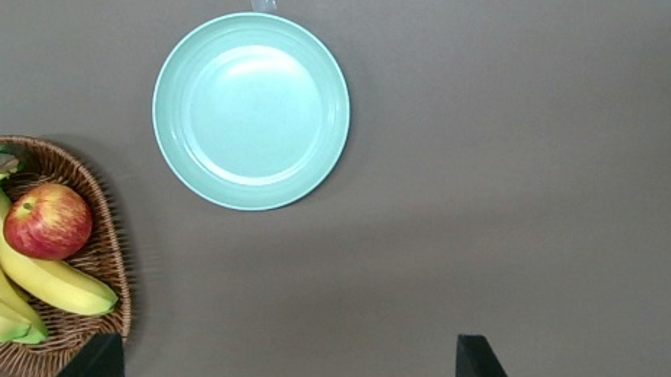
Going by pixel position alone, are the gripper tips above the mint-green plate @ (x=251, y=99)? No.
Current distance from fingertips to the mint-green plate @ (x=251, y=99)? 43.2 cm.
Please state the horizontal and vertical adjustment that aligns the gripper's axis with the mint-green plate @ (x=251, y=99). Left by 6.9 cm, up by 6.1 cm.
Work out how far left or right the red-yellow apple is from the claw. Left by 25.4 cm.
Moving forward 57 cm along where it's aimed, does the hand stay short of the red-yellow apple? No.
